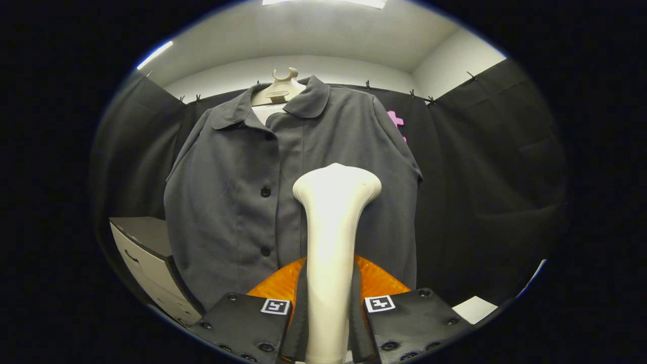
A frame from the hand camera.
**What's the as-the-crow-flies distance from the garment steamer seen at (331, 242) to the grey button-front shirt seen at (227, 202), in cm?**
around 18.2 cm

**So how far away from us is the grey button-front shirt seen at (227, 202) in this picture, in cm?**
around 21.6 cm

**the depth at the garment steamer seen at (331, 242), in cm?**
around 11.8 cm

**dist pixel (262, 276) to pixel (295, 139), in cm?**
around 23.9 cm

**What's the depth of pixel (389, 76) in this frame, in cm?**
around 154.7 cm

